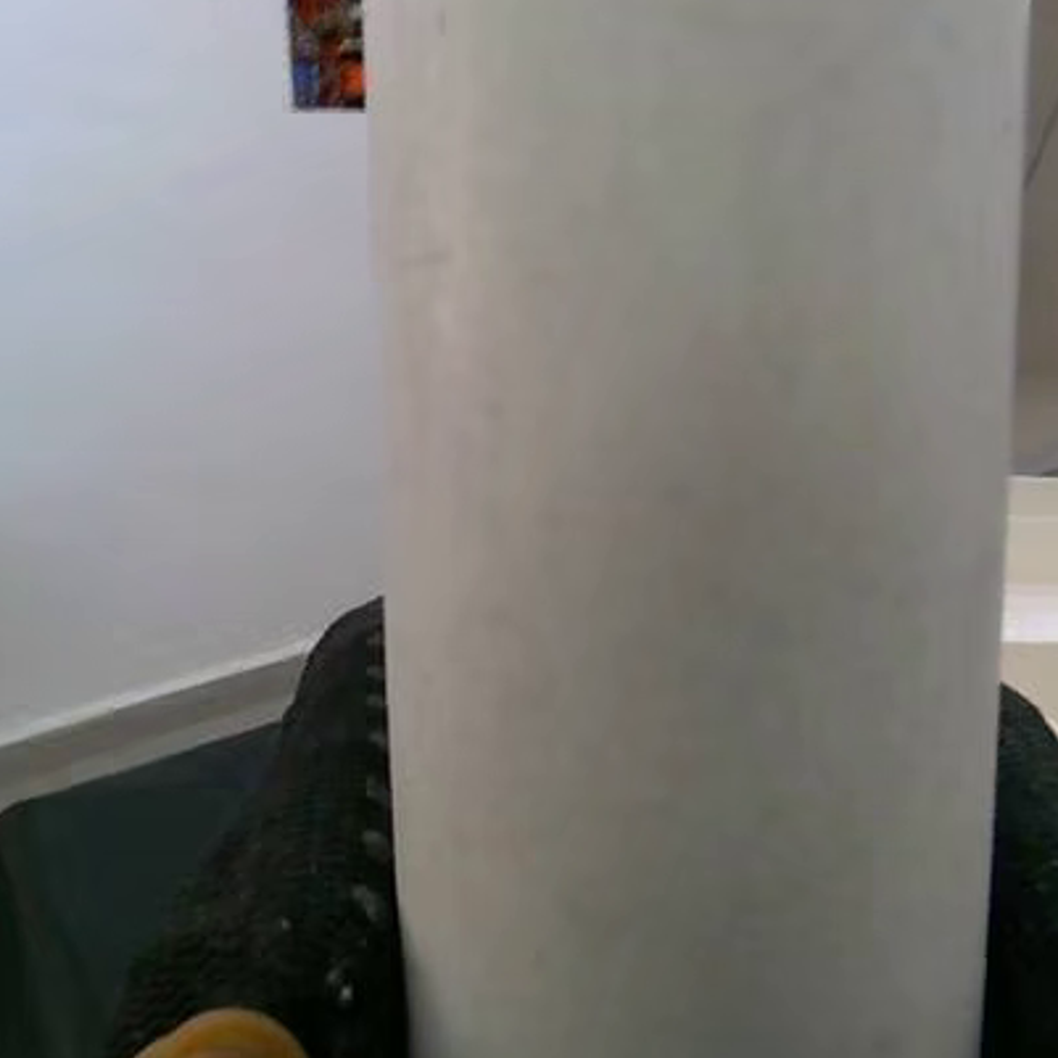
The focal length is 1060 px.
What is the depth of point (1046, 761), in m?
0.07
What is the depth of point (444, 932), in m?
0.06
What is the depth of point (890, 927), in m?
0.06
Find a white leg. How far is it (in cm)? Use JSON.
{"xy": [703, 183], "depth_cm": 5.2}
